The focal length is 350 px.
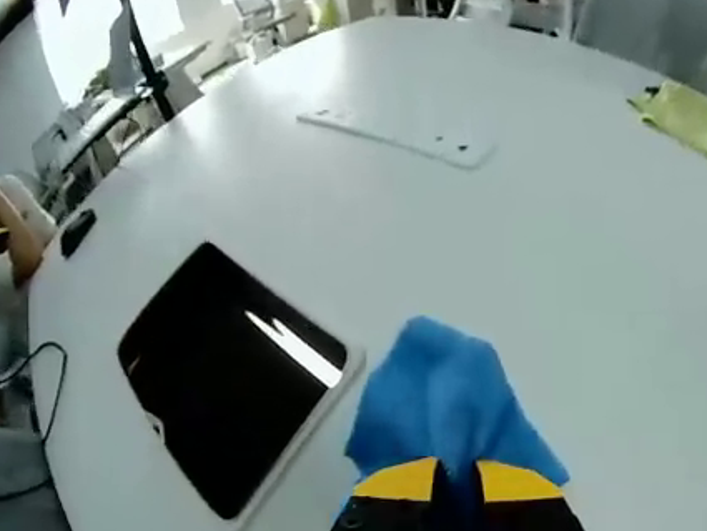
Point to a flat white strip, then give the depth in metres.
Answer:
(396, 135), 0.404 metres

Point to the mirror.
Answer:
(228,373)

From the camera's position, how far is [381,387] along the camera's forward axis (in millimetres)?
123

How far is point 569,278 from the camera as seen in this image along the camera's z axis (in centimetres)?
23.1

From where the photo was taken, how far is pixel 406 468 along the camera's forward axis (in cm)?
9.4

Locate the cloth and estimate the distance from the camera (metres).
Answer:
(436, 405), 0.107 metres

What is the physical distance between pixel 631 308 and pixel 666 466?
12.4 cm

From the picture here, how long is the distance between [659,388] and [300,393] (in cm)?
24.9

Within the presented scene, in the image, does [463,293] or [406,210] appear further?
[406,210]

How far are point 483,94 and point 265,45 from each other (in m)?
4.273

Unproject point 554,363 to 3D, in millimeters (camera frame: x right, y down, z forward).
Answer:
(130, 64, 195)

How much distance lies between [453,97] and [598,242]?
0.308 metres

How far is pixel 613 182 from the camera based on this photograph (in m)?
0.285

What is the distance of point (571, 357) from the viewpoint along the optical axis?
19.4 cm

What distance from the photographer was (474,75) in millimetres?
494

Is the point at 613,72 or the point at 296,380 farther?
the point at 613,72

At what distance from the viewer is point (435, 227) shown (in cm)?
29.5

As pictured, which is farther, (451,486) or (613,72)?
(613,72)

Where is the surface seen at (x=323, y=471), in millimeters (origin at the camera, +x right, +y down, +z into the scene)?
(-25, 126, 193)

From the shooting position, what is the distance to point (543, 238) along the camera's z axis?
260 mm
